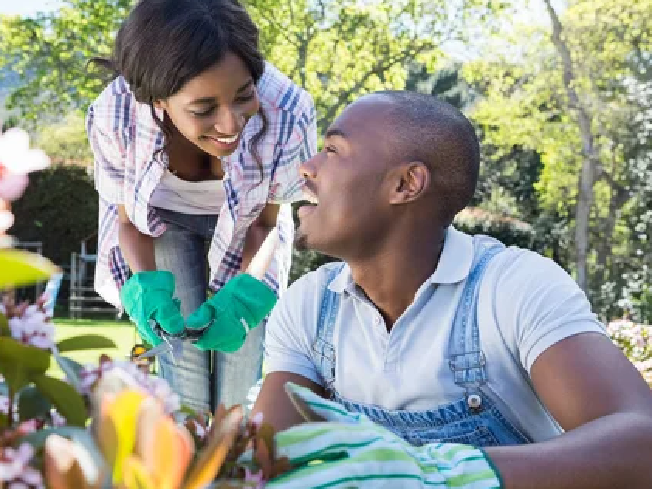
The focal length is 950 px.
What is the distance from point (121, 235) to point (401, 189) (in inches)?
52.6

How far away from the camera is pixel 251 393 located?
2740 millimetres

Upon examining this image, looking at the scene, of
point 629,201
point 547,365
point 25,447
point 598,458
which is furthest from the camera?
point 629,201

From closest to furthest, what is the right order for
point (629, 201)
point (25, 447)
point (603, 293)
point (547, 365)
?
point (25, 447)
point (547, 365)
point (603, 293)
point (629, 201)

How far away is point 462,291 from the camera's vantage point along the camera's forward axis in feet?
5.99

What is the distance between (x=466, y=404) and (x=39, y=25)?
15217 mm

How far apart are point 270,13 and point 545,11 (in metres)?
4.93

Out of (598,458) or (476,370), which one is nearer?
(598,458)

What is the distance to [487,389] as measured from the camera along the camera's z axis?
1776 mm

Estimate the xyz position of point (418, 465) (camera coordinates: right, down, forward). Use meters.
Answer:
(0.10, 0.25, 1.05)

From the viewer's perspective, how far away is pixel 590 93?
53.1 feet

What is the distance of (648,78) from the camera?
1655 centimetres

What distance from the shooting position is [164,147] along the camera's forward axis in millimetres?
2815

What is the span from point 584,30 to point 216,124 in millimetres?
14510

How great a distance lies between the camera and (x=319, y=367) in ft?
6.56

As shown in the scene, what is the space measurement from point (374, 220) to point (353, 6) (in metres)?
13.7

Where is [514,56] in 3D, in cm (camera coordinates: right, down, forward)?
(342, -341, 1746)

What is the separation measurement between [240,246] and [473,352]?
1.40m

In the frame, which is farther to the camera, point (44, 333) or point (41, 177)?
point (41, 177)

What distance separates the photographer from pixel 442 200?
2.03m

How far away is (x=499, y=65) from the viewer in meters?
17.5

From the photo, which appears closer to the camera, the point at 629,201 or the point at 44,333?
the point at 44,333

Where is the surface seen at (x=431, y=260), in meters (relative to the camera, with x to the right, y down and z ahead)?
(0.22, 0.03, 1.98)
